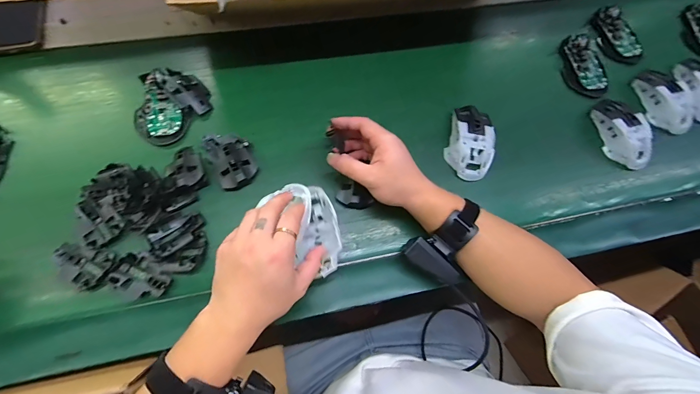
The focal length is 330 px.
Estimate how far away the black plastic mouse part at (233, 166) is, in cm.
44.6
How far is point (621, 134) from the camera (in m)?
0.482
